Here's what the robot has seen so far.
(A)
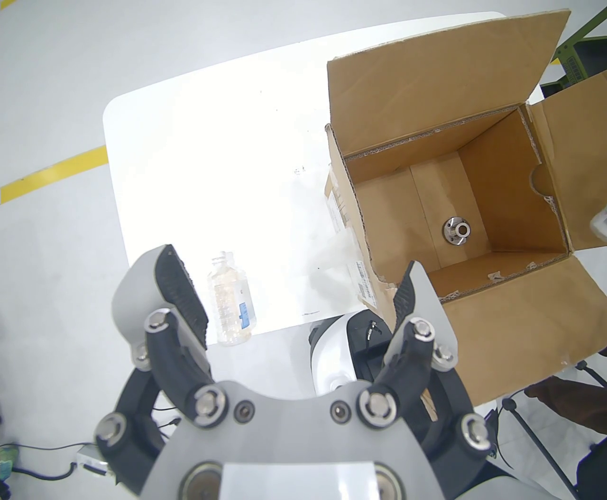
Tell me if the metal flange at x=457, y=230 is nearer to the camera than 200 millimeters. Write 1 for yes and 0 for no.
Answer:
0
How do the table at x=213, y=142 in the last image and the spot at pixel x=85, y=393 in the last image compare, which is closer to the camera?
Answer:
The table at x=213, y=142 in the last image is closer.
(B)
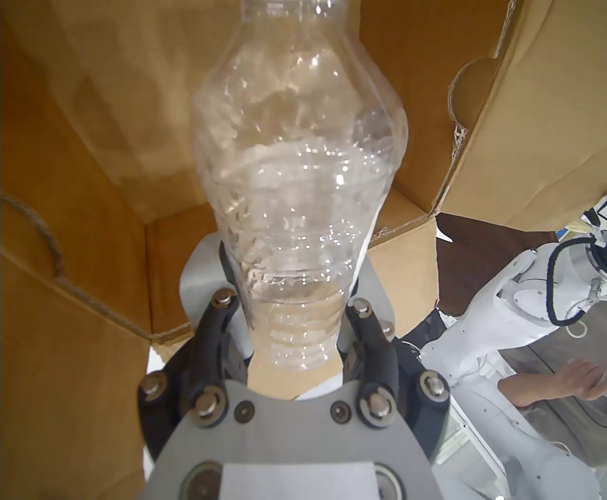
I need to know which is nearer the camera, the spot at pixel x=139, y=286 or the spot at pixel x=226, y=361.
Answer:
The spot at pixel x=226, y=361, by the look of it.
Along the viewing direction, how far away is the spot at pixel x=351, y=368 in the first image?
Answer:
About 729 millimeters.
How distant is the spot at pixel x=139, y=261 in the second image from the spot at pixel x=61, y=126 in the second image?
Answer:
Approximately 123 millimeters.
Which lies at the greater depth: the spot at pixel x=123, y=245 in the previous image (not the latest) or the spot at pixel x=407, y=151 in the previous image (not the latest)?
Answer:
The more distant is the spot at pixel x=123, y=245 in the previous image (not the latest).
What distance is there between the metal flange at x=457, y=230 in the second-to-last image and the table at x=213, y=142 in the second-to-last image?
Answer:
535 millimeters or so.
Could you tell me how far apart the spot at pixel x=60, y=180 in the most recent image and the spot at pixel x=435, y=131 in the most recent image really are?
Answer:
Close to 294 millimeters.
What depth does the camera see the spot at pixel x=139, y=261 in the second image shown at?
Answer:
It's roughly 210 millimeters from the lens.
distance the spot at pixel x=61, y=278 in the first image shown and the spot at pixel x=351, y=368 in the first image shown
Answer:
About 1473 millimeters apart.
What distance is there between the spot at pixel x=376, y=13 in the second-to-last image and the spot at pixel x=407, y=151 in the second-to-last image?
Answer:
It's about 1334 millimeters.
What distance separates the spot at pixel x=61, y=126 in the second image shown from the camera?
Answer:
About 162 millimeters from the camera.
